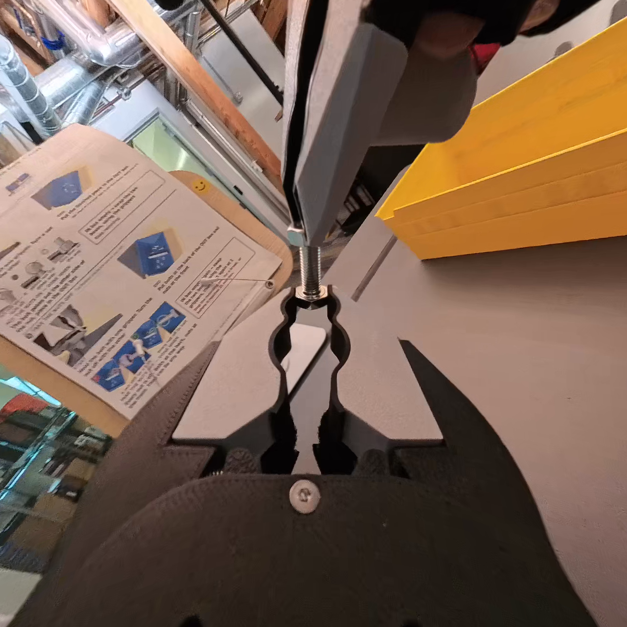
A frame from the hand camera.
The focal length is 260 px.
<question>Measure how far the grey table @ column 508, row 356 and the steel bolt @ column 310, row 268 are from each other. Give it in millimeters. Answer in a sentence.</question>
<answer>Measured in 3D, the distance from the grey table @ column 508, row 356 to the steel bolt @ column 310, row 268 is 211 mm.</answer>
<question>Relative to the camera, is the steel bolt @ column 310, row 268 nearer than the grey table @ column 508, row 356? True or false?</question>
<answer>True.</answer>
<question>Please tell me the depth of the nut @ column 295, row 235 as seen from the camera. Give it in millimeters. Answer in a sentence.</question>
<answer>The nut @ column 295, row 235 is at a depth of 114 mm.</answer>
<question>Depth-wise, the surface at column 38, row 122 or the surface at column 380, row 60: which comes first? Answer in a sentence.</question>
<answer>Out of the surface at column 38, row 122 and the surface at column 380, row 60, closest to the camera is the surface at column 380, row 60.</answer>
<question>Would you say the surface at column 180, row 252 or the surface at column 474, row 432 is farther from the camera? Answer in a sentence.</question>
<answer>Between the surface at column 180, row 252 and the surface at column 474, row 432, the one lying at greater depth is the surface at column 180, row 252.</answer>
